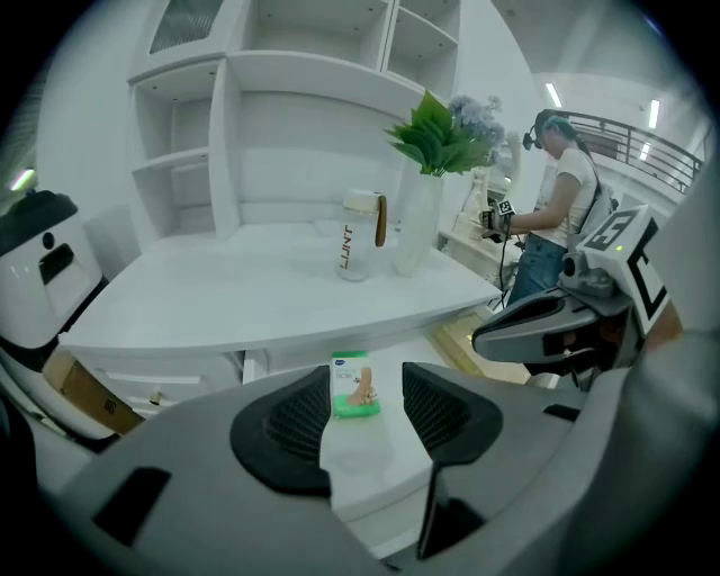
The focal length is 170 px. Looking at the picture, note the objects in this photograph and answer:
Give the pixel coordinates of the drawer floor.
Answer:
(372, 456)

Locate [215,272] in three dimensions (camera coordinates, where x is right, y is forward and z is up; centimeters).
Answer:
(-28.9, 27.5, 2.6)

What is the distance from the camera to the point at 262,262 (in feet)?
1.095

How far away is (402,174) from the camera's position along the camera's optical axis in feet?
2.384

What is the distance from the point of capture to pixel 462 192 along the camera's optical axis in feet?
3.040

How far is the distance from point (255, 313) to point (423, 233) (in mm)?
320

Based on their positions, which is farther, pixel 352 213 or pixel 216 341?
pixel 352 213

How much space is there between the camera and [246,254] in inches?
14.03

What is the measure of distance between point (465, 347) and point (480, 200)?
1.127 meters

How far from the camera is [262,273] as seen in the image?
298 mm

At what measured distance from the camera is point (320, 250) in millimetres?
430

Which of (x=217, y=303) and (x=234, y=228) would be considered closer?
(x=217, y=303)

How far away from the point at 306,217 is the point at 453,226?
945mm

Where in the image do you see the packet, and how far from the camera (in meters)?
(354, 386), 0.263 meters

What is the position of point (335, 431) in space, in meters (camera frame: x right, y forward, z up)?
(-0.039, 0.207, -0.219)

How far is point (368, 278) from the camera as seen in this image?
13.42 inches

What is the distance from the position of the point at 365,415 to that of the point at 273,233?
553mm

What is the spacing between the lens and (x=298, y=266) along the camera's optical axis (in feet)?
1.129

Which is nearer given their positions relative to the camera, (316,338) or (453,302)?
(316,338)
